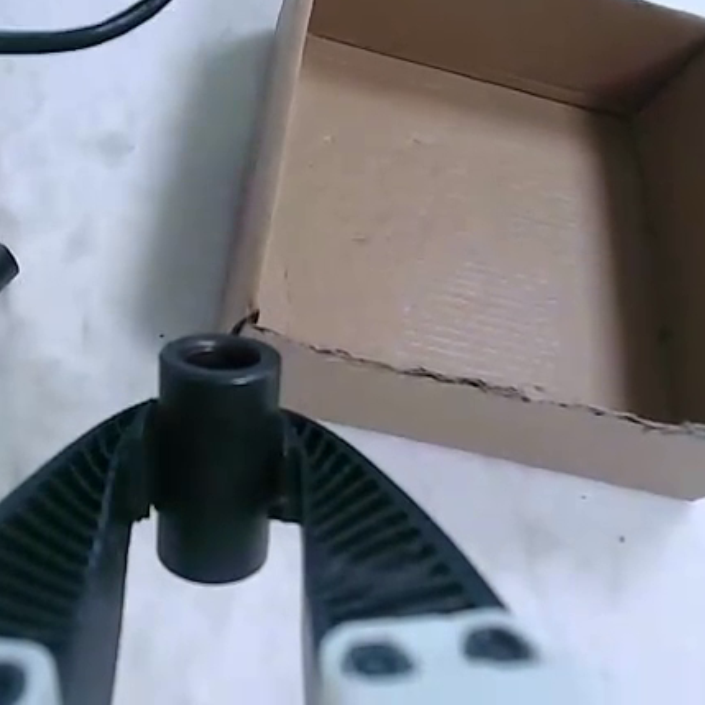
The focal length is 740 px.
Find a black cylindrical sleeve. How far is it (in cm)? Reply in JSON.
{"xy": [219, 396], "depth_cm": 11.6}
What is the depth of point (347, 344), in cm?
22.9
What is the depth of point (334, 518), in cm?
10.1
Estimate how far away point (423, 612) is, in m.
0.083
